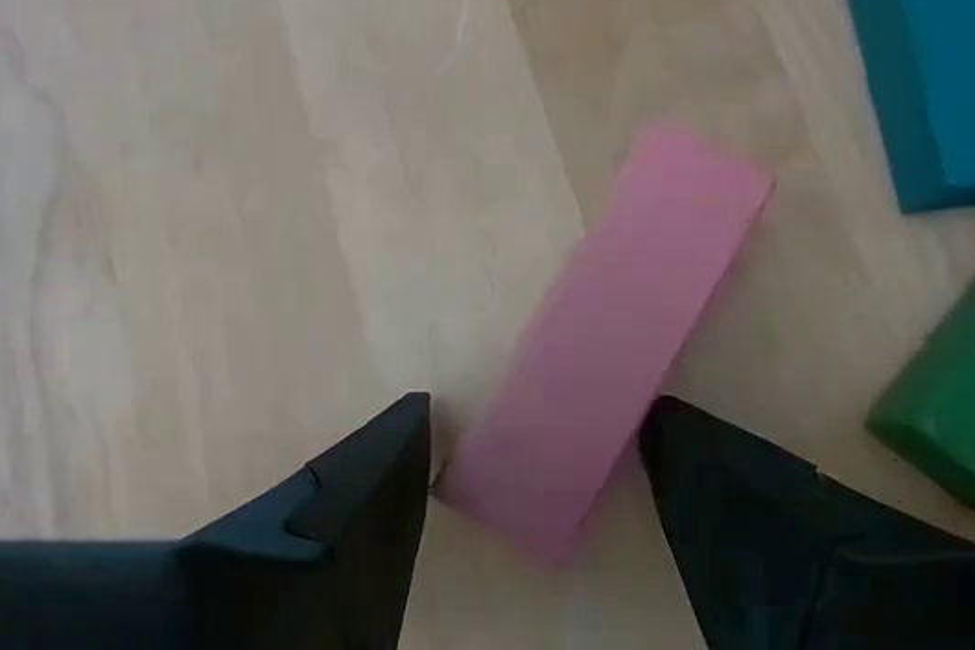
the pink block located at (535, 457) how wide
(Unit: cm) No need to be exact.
~2cm

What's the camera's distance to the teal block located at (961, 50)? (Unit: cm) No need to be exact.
~10cm

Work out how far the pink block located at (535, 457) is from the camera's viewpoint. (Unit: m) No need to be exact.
~0.09m

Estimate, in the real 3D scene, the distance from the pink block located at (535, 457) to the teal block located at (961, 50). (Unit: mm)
~98mm

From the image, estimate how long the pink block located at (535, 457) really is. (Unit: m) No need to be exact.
~0.07m

